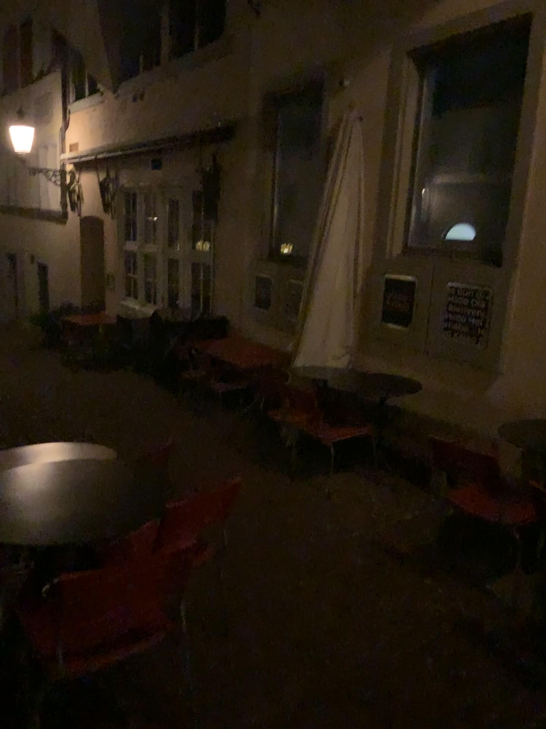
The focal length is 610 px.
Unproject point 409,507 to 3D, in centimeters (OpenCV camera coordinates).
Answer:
(91, 100, 402)

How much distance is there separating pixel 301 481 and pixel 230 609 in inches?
65.6

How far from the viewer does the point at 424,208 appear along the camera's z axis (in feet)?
16.2

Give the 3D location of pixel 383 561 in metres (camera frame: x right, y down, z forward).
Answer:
(0.62, 1.12, 3.33)

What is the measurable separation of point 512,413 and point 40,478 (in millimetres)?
3073

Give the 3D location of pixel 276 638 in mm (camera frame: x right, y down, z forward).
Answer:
(18, 1237, 2664)

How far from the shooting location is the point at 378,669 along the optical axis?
245cm

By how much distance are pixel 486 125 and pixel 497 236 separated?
837 mm

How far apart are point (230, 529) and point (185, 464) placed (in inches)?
42.7

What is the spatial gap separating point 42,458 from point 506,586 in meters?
2.30

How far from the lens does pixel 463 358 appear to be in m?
4.42

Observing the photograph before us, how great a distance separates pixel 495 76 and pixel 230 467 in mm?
3411

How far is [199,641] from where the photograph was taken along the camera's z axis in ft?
8.63

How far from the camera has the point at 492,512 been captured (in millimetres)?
2818

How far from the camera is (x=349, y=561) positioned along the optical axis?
11.0ft

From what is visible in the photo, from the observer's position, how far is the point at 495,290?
4145 millimetres

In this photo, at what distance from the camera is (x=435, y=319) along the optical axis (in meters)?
4.64

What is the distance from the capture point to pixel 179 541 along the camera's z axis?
76.0 inches
